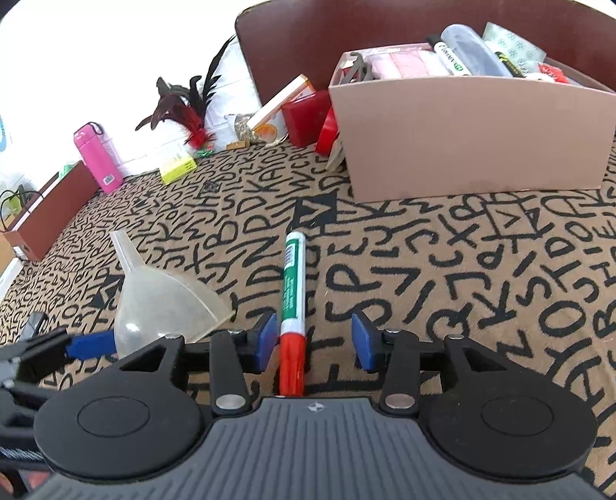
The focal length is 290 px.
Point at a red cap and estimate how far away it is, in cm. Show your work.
Position in the image: (292, 364)
Edge pixels: (280, 363), (304, 364)
Size in the image = sqrt((304 - 280)^2 + (364 - 363)^2) = 24 px
Physical size: about 1.4 cm
Depth = focal length * physical size / size in the image = 290 * 1.4 / 24 = 16.9 cm
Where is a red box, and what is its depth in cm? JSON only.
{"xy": [306, 117], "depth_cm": 38.5}
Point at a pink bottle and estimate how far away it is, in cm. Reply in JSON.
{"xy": [98, 158], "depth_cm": 53.2}
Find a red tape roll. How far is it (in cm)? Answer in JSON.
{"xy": [327, 131], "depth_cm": 33.2}
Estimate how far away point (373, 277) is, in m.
0.206
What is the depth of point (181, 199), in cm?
39.0
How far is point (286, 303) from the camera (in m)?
0.192
